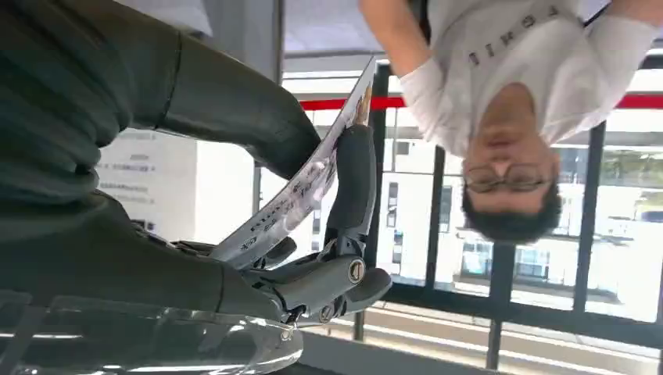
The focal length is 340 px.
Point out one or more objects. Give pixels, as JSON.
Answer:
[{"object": "card", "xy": [300, 187]}]

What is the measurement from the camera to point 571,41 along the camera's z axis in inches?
26.96
